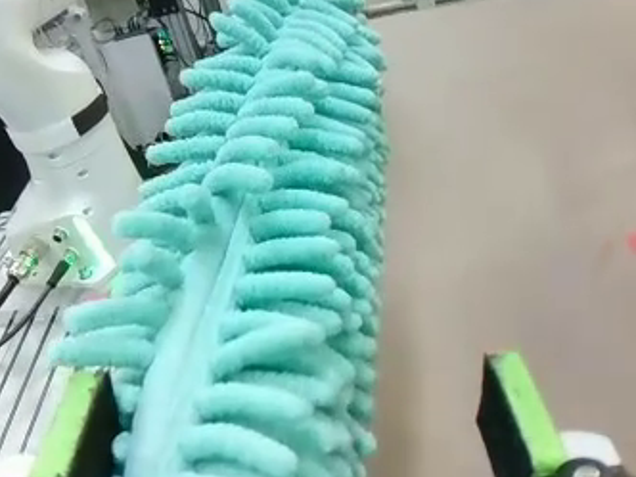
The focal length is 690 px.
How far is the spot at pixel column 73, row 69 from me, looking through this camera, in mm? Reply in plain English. The spot at pixel column 73, row 69 is at a depth of 678 millimeters.
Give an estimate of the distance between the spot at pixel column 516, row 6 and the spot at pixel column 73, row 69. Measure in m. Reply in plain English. distance from the spot at pixel column 516, row 6 to the spot at pixel column 73, row 69 is roughly 0.532 meters
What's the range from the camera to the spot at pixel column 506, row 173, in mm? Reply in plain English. The camera sees the spot at pixel column 506, row 173 at a depth of 552 millimeters.
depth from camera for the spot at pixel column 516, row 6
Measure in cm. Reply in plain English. Measured from the camera, the spot at pixel column 516, row 6 is 79.9 centimeters away.
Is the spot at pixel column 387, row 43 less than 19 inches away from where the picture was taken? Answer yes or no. no
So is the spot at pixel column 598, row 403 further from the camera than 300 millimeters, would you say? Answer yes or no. yes
